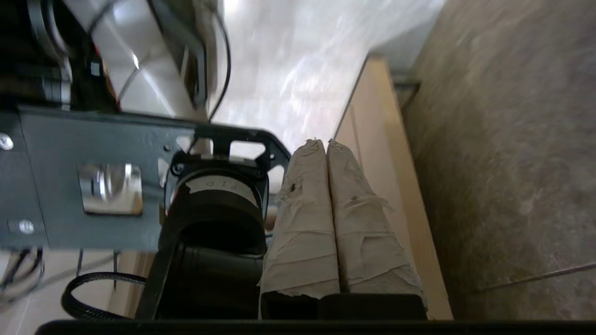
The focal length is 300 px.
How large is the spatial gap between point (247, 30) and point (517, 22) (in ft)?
1.579

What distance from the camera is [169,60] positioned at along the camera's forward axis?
1.425ft

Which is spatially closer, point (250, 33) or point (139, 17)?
point (139, 17)

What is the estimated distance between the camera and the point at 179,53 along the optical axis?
0.441m

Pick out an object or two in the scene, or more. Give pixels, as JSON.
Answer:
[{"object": "tan wooden panel", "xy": [377, 163]}]

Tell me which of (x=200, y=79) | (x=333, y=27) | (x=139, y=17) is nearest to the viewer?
(x=139, y=17)

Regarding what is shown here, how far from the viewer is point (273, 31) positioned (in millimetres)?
637

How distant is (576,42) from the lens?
36.1 cm

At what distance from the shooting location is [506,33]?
47.5 centimetres

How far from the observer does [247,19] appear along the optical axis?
611mm

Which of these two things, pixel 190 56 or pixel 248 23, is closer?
pixel 190 56

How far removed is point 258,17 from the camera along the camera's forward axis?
0.609 meters

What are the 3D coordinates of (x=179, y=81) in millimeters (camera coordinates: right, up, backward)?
(-186, 135, -471)

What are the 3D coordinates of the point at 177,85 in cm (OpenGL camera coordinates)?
(-18.9, 13.0, -47.1)

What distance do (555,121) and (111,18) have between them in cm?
56.7

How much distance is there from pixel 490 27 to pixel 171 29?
518 millimetres

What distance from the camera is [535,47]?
0.419m

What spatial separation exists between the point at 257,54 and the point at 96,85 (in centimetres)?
32.8
